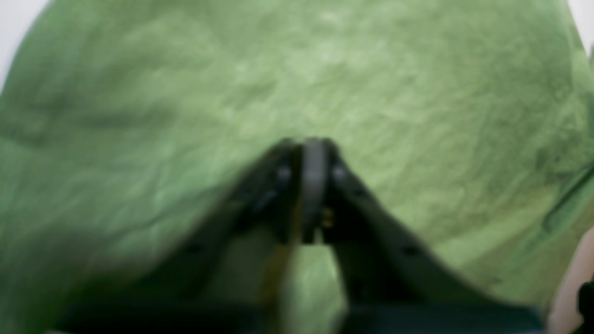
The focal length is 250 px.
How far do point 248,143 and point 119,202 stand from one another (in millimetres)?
53

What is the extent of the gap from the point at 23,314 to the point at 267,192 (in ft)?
0.296

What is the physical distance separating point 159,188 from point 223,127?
0.112 feet

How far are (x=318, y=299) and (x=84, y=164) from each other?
0.426ft

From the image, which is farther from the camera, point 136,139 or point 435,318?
point 136,139

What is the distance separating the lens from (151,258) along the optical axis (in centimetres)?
9.8

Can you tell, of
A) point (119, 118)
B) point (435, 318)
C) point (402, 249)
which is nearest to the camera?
point (435, 318)

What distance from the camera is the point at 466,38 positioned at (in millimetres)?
160

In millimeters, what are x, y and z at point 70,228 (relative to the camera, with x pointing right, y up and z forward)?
(-79, -20, 85)

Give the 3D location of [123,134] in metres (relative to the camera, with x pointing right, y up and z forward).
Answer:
(-0.063, 0.012, 0.089)

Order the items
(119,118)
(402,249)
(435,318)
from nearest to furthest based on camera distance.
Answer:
(435,318)
(402,249)
(119,118)

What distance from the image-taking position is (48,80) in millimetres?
75

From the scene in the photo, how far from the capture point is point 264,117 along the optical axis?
11.3 cm

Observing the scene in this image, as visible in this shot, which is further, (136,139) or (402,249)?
(136,139)

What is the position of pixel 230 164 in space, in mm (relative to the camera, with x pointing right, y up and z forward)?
(-31, 2, 109)

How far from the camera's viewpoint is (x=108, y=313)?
0.039m

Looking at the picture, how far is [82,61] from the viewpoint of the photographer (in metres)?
0.078

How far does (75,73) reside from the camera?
0.078m

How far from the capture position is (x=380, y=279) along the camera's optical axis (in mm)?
64

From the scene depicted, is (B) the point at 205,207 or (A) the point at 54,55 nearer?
(A) the point at 54,55

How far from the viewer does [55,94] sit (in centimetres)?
7.7

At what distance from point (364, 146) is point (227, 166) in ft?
0.250

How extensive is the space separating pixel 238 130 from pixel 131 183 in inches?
1.77
